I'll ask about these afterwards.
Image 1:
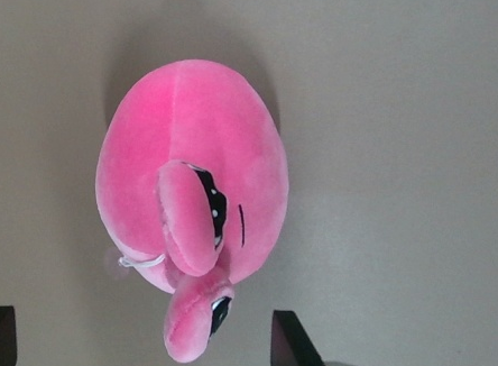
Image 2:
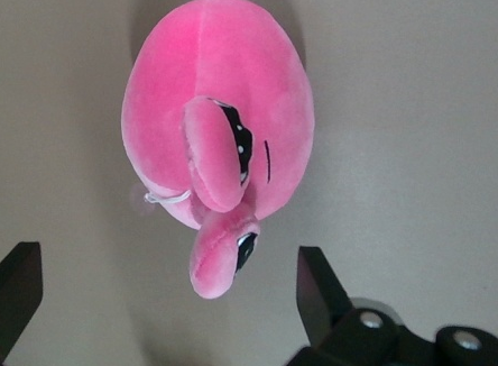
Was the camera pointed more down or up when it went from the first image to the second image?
down
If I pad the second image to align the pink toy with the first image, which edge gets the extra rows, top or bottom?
top
